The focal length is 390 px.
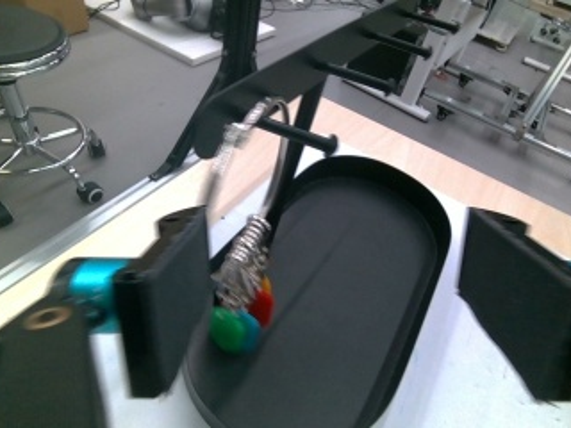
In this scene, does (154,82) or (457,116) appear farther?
(457,116)

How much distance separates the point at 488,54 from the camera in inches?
106.57

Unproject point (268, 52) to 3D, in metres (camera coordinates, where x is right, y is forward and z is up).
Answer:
(-0.087, 2.032, 0.847)

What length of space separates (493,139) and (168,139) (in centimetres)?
150.5

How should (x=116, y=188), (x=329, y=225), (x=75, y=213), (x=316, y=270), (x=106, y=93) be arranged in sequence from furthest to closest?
(x=106, y=93), (x=116, y=188), (x=75, y=213), (x=329, y=225), (x=316, y=270)

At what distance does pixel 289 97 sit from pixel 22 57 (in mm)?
910

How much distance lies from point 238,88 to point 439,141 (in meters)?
1.790

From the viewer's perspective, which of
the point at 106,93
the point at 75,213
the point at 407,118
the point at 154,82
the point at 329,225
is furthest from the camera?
the point at 407,118

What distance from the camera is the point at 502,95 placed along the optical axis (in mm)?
2242

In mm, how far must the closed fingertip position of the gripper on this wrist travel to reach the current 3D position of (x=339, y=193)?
297

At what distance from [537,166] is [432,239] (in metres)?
1.737

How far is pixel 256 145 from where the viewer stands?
46.4 centimetres

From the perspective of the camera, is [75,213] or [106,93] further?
[106,93]

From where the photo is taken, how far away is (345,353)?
28.2cm

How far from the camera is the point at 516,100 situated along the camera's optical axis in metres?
2.018

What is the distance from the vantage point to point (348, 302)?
31.5 centimetres

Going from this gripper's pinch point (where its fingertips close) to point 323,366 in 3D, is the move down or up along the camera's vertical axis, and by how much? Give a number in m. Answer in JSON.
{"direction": "down", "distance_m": 0.101}

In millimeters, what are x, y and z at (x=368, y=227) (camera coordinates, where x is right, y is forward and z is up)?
(82, 379, -13)

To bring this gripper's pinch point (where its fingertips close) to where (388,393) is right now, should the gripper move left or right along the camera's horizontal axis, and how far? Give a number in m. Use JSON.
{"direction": "right", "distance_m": 0.056}

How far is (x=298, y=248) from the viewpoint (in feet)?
1.129

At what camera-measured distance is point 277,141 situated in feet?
1.558

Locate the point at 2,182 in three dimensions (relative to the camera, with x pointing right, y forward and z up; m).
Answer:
(-0.824, 1.148, 0.091)

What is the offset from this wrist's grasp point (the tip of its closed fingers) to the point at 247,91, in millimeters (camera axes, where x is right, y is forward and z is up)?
(-28, 37, 55)

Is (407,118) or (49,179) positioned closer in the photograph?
(49,179)

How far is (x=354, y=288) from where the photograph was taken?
1.067 feet

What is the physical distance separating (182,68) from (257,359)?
175.1 cm

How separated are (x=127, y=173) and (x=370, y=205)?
1.052 m
